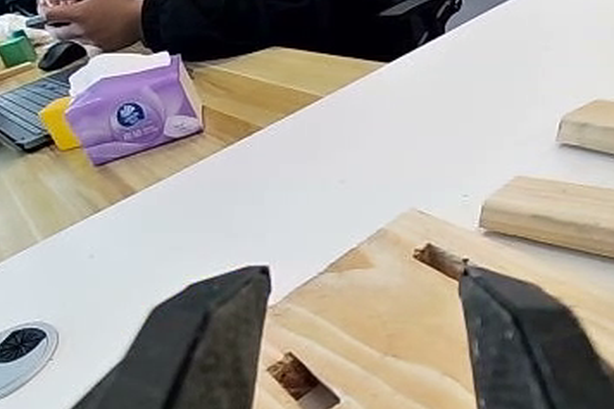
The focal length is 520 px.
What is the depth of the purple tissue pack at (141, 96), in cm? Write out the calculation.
Actual size: about 12.3 cm
Edge pixels: (68, 120), (189, 81)
Apparent size = sqrt((189 - 68)^2 + (120 - 81)^2) = 127 px
Distance from the camera = focal length * actual size / apparent size = 520 * 12.3 / 127 = 50.4 cm
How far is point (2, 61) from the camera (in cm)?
95.0
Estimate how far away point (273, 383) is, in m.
0.204
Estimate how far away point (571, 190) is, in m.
0.268
